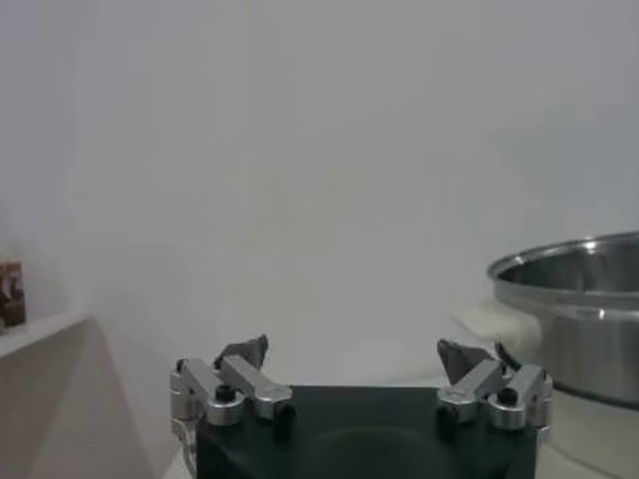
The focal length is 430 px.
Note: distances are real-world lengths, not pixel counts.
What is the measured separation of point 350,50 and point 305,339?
0.48 meters

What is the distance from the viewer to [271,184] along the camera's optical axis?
2.335 feet

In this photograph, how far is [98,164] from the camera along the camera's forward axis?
724 millimetres

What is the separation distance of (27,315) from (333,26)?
69.8 centimetres

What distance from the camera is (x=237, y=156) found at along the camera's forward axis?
0.71m

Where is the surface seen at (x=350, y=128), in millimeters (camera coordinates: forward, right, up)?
(699, 51, 180)

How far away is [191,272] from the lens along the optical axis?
2.391 ft

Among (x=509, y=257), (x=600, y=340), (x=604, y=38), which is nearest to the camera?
(x=600, y=340)

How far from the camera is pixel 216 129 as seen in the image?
2.329 feet

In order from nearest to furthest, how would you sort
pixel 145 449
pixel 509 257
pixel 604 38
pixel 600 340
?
pixel 600 340
pixel 509 257
pixel 604 38
pixel 145 449

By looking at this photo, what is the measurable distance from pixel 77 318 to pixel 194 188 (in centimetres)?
28.5

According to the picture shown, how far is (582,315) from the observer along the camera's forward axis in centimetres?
27.3

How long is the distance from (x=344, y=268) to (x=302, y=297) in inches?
3.34

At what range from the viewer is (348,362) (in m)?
0.72

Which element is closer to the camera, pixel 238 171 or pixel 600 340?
pixel 600 340

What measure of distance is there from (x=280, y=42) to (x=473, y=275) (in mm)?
493

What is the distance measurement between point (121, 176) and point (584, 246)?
685mm

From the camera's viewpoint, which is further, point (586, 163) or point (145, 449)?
point (145, 449)

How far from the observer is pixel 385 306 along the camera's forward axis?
71.6cm

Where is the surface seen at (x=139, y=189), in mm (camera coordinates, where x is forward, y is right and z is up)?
(723, -297, 83)

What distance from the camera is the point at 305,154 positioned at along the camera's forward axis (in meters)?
0.71

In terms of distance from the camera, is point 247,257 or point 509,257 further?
point 247,257

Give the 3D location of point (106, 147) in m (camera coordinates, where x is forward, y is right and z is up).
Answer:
(0.722, -0.352, 0.151)
